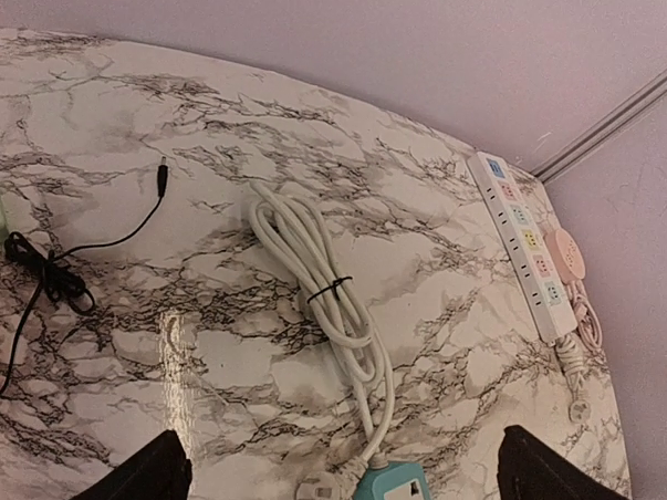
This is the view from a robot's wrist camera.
- Could you figure out which of the pink round socket near (562, 254) and the white loose plug near (312, 495) is farther away?
- The pink round socket is the more distant one.
- Estimate the camera's range to pixel (47, 173).
- 23.2cm or so.
- From the camera's point of view, is the long white power strip near (521, 236) more than 81cm away?
- No
- Is the camera more than 20cm away from pixel (405, 170)?
- Yes
- Tell me the distance between the pink round socket near (562, 254) and the white loose plug near (312, 495).
- Looks like 53.1cm.
- Need depth of pixel (566, 450) from the camera.
- About 37.8cm.
- What's the camera depth reading for pixel (74, 409)?
- Roughly 17.8cm from the viewpoint.
